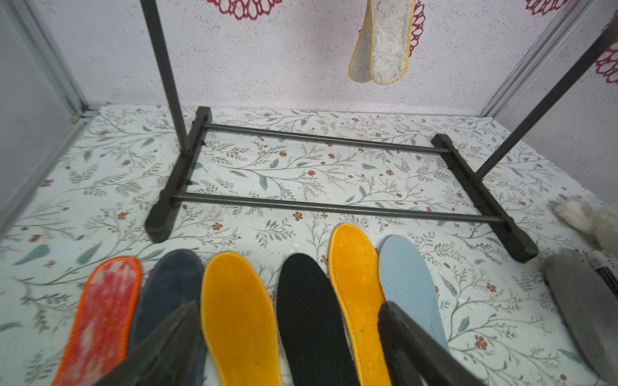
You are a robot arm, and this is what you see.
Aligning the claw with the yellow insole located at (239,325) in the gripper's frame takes 2.4 inches left and 5.6 inches down.
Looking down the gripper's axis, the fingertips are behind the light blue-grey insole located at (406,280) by 5.9 inches.
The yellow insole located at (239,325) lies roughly 7.0 inches from the fingertips.
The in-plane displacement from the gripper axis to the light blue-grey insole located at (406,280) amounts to 6.1 inches right and 5.9 inches down.
